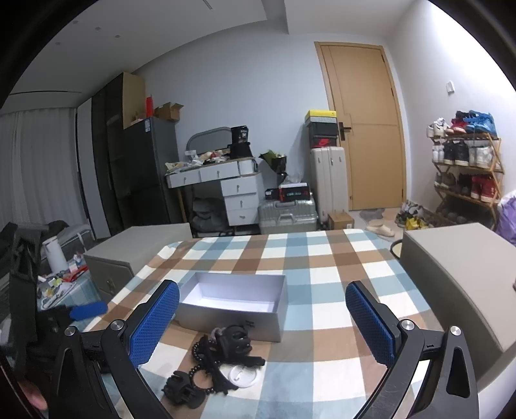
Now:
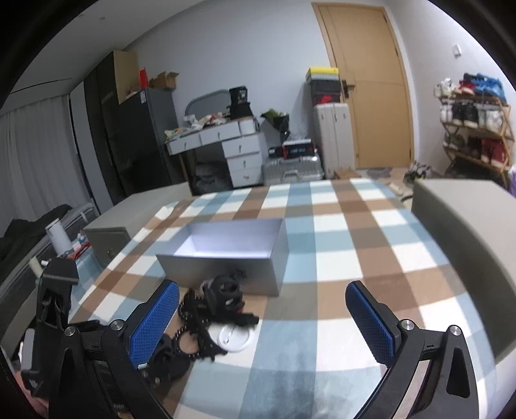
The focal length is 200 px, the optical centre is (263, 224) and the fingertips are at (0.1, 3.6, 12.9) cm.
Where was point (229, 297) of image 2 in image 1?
[239, 343]
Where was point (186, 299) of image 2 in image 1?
[201, 344]
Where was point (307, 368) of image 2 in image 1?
[305, 399]
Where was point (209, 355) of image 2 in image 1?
[222, 390]
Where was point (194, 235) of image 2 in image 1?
[202, 283]
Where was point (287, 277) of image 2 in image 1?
[287, 326]
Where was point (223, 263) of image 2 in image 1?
[233, 314]
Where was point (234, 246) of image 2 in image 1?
[240, 296]
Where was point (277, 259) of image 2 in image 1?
[280, 313]
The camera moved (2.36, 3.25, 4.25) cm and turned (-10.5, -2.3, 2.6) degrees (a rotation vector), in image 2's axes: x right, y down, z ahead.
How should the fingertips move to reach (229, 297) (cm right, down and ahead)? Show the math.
Same point in image 1: (239, 343)
Lens distortion: significant, but it mostly cancels in the depth
Without the rotation = (239, 343) rotated by (10.5, 2.3, -2.6) degrees = (253, 298)
Parallax in x = 253 - 229 = 24 px
Pixels from centre = 253 - 263 = -10 px
Depth = (focal length * move right - pixels from centre * move ahead) / parallax = (200 * 2.36 - (-10) * 4.25) / 24 = (472 - (-42.5)) / 24 = 514.5 / 24 = 21.4 cm
Right of the camera: about -3.9 cm
Down from the camera: about 8.3 cm
From the fingertips = (right, down, depth) - fingertips = (-3.9, 8.3, 21.4) - (0.1, 3.6, 12.9) = (-4.0, 4.7, 8.5) cm
Between the fingers? no
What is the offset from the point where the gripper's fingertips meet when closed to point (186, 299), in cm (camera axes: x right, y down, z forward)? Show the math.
Same point in image 1: (201, 344)
Lens distortion: too large to triangulate
Depth: about 21.9 cm
Right of the camera: about -9.4 cm
Down from the camera: about 9.3 cm
From the fingertips = (right, down, depth) - fingertips = (-9.4, 9.3, 21.9) - (0.1, 3.6, 12.9) = (-9.5, 5.7, 9.0) cm
Between the fingers? no
